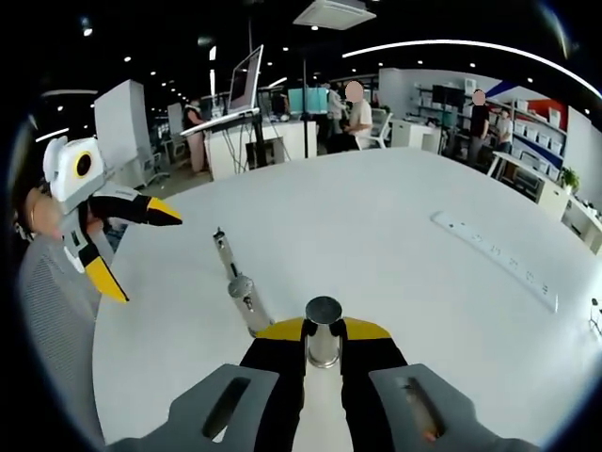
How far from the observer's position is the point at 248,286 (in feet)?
0.41

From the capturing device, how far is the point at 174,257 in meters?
0.24

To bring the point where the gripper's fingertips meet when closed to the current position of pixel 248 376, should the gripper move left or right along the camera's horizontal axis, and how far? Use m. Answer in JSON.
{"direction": "left", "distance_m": 0.025}

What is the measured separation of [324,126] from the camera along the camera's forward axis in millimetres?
3246

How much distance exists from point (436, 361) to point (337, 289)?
12.7 cm

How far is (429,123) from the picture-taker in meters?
3.10

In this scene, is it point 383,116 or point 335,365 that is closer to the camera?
point 335,365

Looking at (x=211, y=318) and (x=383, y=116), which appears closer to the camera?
(x=211, y=318)

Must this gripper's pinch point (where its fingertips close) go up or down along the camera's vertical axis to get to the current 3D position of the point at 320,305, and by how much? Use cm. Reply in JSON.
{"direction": "up", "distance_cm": 1.9}

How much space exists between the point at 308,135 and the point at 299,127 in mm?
140

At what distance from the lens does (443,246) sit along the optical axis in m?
0.25

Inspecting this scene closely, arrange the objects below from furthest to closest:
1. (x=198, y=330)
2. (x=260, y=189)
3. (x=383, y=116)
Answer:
(x=383, y=116), (x=260, y=189), (x=198, y=330)

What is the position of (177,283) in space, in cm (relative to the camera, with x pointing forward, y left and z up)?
(20.3, 17.2, -6.8)

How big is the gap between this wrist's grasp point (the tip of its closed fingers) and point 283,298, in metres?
0.08

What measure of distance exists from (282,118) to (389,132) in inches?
74.72

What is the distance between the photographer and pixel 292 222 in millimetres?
308

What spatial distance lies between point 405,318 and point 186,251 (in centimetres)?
29.7

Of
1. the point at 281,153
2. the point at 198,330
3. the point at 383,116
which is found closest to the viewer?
the point at 198,330

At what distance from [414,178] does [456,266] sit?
0.33m

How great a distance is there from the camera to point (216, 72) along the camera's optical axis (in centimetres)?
345.4

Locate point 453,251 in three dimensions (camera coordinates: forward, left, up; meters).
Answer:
(0.235, -0.202, -0.031)

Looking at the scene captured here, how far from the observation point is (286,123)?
1.87 m

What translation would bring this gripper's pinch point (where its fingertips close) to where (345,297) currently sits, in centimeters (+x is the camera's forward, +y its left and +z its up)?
(6.7, -2.9, -0.6)

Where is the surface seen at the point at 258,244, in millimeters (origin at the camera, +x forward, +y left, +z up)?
(266, 76, -20)

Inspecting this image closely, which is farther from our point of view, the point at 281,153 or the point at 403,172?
the point at 281,153

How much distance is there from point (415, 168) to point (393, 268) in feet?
1.54

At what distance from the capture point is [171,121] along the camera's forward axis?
3.54m
